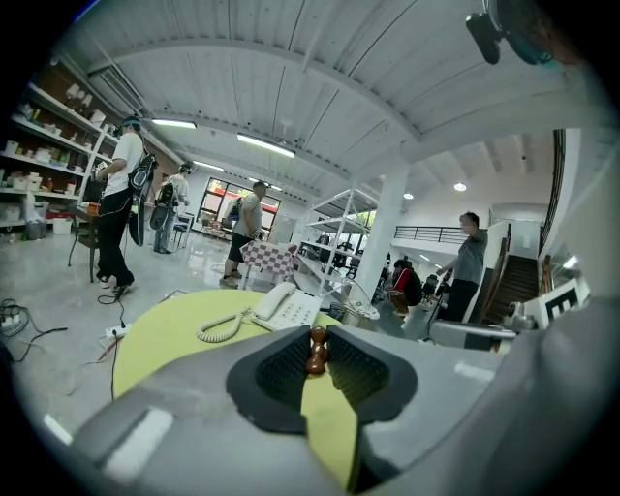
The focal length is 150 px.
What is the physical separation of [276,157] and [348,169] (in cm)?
174.8

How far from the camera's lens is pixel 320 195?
14.715 feet

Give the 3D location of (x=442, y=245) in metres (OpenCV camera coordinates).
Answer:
(4.854, -0.151, 4.410)

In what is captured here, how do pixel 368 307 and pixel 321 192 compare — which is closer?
pixel 368 307

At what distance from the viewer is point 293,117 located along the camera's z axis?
1822 millimetres

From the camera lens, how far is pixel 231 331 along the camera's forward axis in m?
0.269

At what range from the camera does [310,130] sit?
203.6cm

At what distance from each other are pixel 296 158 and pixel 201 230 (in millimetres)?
3903

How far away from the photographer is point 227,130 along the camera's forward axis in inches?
85.78

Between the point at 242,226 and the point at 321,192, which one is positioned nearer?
the point at 242,226

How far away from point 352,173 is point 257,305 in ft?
10.936

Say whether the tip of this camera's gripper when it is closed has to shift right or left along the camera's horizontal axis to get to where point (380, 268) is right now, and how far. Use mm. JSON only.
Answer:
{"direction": "right", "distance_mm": 884}

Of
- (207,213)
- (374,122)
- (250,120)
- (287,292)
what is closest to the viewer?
(287,292)

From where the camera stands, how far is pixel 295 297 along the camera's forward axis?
0.467 meters

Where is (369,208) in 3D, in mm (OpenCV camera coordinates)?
(903, -646, 2176)

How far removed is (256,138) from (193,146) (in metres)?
3.131

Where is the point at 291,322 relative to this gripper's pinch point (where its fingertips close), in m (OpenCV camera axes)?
(-0.064, 0.137, 0.248)

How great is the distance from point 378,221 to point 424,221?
4.798 m

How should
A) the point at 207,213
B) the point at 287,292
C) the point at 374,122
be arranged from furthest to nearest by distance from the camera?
the point at 207,213 > the point at 374,122 > the point at 287,292

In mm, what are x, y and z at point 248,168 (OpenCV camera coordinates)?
(-1893, -2424, 3809)

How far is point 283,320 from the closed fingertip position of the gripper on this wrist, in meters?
0.295

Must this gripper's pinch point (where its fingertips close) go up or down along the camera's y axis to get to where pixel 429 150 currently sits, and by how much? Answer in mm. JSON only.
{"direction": "up", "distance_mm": 1279}

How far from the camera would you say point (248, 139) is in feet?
6.906

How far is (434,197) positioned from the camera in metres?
4.547

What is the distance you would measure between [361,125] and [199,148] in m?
4.656

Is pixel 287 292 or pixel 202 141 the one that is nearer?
pixel 287 292

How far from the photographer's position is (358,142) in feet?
6.530
